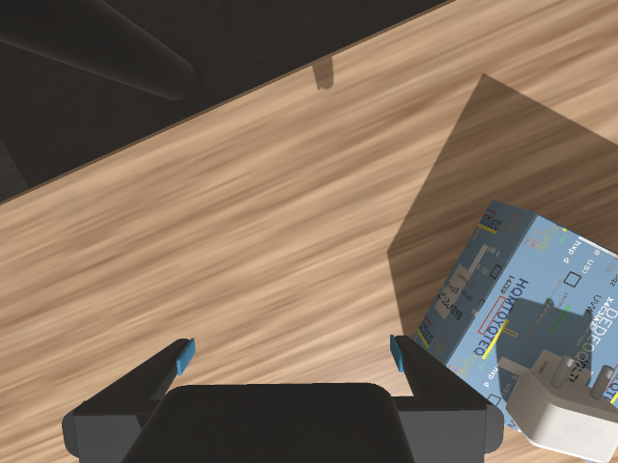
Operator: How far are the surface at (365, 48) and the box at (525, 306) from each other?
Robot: 14.5 cm.
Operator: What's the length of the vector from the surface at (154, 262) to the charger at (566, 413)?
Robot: 20.8 cm.
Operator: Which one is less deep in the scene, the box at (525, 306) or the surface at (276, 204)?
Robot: The box at (525, 306).
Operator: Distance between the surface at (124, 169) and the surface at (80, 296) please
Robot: 7.8 cm.
